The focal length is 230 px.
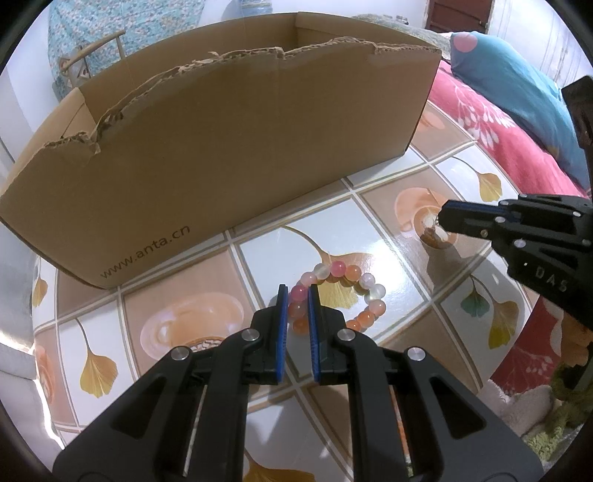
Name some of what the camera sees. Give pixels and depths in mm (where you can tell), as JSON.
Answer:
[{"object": "blue pillow", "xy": [519, 99]}, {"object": "open cardboard box", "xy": [222, 156], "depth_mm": 100}]

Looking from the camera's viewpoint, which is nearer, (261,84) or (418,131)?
(261,84)

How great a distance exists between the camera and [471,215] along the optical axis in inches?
4.48

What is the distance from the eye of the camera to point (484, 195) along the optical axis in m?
0.17

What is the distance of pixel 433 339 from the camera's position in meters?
0.11

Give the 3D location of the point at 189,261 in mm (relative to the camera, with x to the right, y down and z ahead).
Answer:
(-73, 17, 139)

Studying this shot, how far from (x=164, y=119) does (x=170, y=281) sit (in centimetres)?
10.4

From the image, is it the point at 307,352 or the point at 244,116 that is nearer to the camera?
the point at 244,116

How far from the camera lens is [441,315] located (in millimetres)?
119

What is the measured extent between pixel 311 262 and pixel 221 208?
0.209 ft

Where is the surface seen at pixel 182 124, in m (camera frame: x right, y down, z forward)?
(-0.046, -0.045, 0.075)

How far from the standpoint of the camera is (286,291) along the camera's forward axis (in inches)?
4.39

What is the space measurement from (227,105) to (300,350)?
0.409 feet

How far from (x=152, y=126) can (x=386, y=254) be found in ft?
0.48

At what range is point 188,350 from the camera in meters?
0.07

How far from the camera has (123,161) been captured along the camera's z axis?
0.228 feet

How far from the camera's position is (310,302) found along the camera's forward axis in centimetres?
10.3
